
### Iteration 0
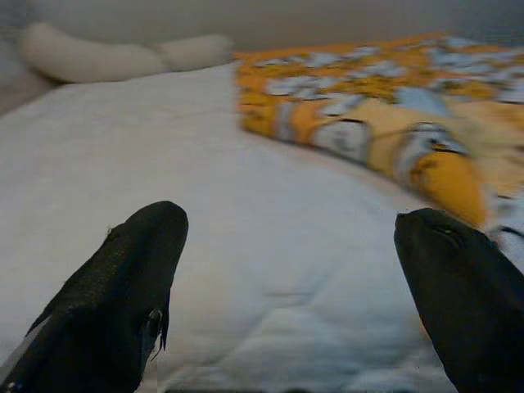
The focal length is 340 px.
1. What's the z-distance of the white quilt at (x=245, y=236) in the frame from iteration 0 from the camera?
42.5 cm
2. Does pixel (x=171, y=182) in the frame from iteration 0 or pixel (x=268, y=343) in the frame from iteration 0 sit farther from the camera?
Pixel (x=171, y=182) in the frame from iteration 0

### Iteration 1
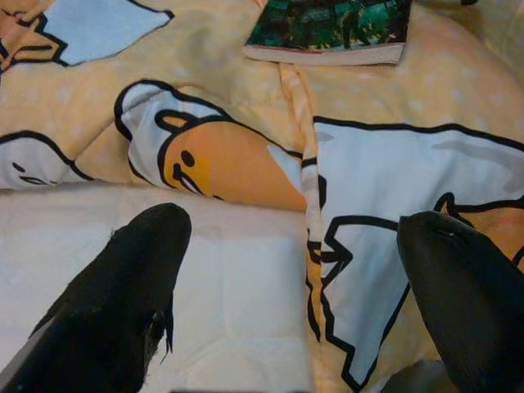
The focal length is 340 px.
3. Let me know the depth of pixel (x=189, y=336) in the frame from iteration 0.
34.7 cm
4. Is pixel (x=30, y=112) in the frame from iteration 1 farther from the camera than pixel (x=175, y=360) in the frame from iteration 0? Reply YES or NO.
NO

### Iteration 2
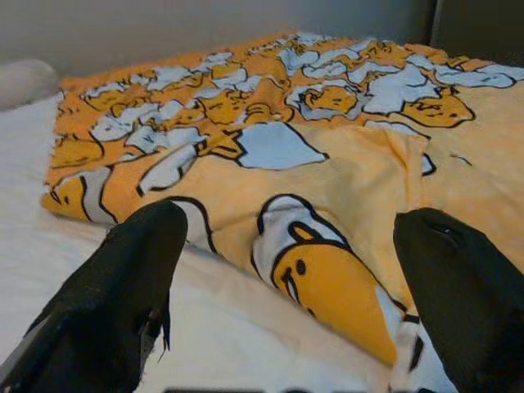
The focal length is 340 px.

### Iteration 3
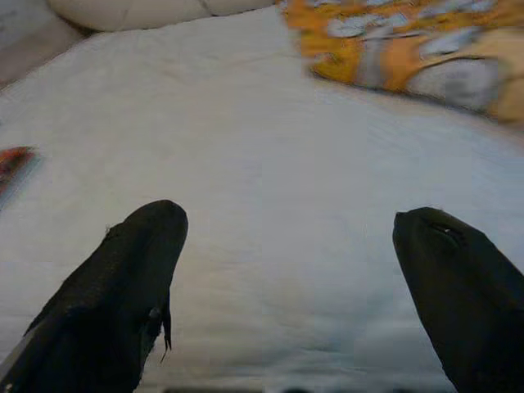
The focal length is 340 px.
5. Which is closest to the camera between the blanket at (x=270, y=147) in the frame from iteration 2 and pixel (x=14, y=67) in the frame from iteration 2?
The blanket at (x=270, y=147) in the frame from iteration 2
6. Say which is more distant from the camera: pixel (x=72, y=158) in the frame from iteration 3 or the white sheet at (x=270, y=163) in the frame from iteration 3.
Pixel (x=72, y=158) in the frame from iteration 3
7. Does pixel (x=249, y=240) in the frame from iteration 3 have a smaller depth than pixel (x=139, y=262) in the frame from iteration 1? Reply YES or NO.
NO
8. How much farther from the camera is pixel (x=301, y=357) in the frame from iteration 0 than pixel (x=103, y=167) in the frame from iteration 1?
7.5 cm
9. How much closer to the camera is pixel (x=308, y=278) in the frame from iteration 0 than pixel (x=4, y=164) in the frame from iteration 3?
9.0 cm
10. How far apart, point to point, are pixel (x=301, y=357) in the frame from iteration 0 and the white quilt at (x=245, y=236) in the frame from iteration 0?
15.5 cm
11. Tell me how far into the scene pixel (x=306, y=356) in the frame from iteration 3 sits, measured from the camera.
29.3 cm
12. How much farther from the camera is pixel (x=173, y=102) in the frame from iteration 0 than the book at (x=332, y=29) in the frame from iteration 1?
61.7 cm
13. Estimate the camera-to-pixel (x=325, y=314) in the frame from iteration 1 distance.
22.5 cm
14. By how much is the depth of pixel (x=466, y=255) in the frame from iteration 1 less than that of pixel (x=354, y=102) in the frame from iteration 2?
55.6 cm
